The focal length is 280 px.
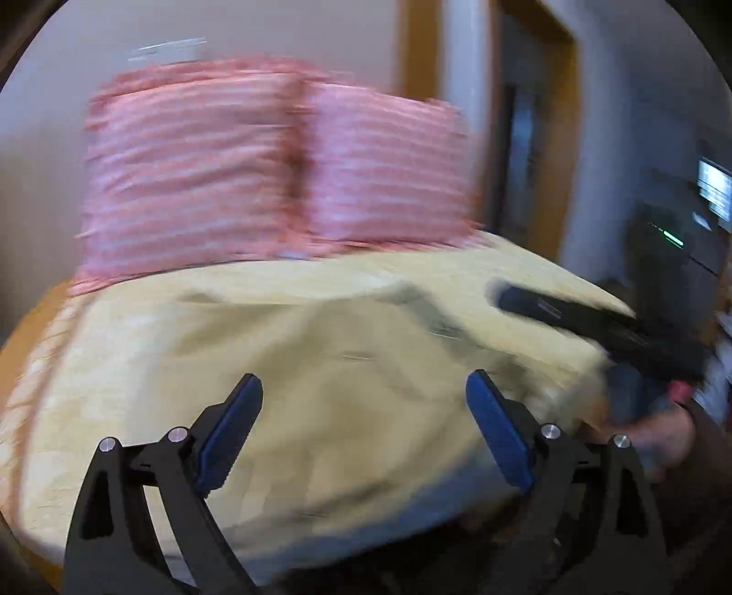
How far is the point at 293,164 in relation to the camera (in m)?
0.564

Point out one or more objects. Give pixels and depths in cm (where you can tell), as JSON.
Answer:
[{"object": "doorway", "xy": [526, 151], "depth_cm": 143.3}, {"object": "pants", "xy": [330, 366]}, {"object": "bedspread", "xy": [137, 348], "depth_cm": 23.8}]

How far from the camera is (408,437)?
19.1 centimetres

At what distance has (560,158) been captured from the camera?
1.291 meters

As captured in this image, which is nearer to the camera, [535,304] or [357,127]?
[535,304]

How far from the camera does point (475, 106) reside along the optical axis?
0.737 m

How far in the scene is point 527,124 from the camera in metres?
1.358

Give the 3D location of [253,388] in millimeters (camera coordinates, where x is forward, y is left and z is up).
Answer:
(102, 44, -35)

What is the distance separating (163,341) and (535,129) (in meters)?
2.064

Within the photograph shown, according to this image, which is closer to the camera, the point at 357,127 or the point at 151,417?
the point at 151,417

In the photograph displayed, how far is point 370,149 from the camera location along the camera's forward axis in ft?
1.706

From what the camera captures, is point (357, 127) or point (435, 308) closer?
point (435, 308)

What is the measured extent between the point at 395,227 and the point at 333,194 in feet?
0.479

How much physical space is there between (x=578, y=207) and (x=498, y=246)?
1209mm

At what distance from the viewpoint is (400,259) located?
56.5 cm

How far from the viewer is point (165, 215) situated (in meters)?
0.395

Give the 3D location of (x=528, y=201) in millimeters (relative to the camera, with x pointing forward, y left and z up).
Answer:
(1571, -1079, 650)

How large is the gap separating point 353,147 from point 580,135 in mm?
1628
